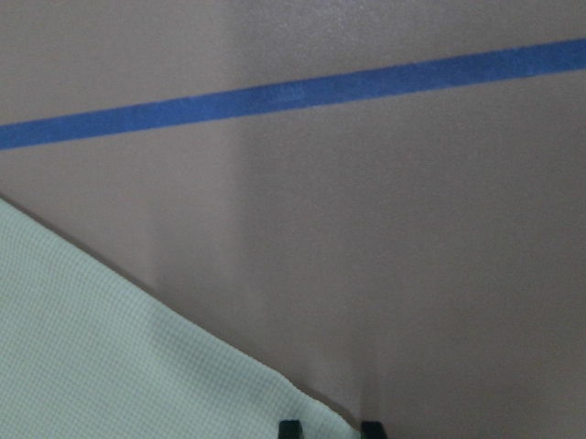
What's the depth to point (95, 336)? Answer in a sentence.
Looking through the camera, point (95, 336) is about 16.7 cm away.

Where along the depth axis is point (568, 251), counting from the camera? Answer in a sentence.
Point (568, 251) has a depth from the camera of 14.0 cm.

How distant is point (27, 55) from point (390, 363)? Answer in a sentence.
Point (390, 363) and point (27, 55) are 18.4 cm apart.

Distance between point (568, 251) and point (231, 24) please
Answer in a sentence.
The 3D distance between point (568, 251) and point (231, 24) comes to 14.1 cm.

Depth reading at point (129, 338)? Answer in a sentence.
The scene depth at point (129, 338) is 16.4 cm.

Compute the depth of point (27, 55) in camera coordinates. Answer in a sentence.
From the lens, point (27, 55) is about 16.8 cm away.

Guess how far point (390, 363) is from the lens. Answer in a sentence.
The camera is separated from point (390, 363) by 15.0 cm.

